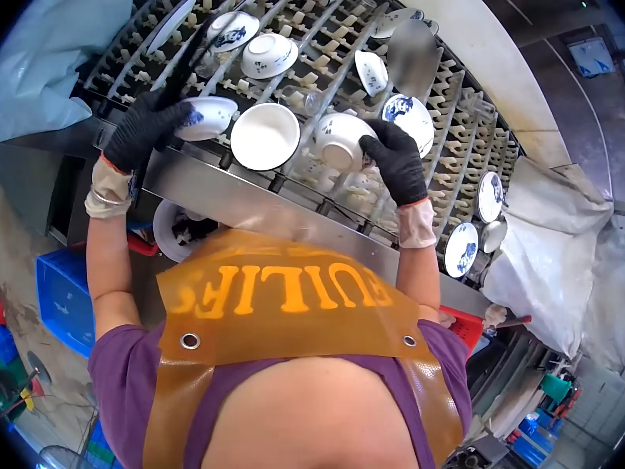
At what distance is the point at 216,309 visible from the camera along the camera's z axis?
186mm

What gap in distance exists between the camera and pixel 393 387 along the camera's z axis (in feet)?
0.473

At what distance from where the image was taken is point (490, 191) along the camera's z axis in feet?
1.869

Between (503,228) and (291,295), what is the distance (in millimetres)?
686

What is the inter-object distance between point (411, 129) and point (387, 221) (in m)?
0.219

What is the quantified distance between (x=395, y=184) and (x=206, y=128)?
26.4 cm

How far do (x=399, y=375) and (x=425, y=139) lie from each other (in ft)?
1.618

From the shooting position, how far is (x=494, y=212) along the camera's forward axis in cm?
59.0

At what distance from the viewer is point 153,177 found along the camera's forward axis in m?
0.371

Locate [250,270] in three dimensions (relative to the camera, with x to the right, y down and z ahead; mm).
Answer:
(-60, 34, 226)

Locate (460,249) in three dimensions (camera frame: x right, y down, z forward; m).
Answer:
(0.413, 0.044, 0.580)

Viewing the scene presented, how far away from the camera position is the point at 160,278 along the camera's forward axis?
216 millimetres

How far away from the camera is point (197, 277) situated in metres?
0.217

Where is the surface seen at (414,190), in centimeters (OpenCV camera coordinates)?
(13.3, -5.8, 29.3)

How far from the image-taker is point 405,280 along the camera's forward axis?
365 mm

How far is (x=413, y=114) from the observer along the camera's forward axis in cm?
45.1

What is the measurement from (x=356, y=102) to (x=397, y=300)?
16.12 inches
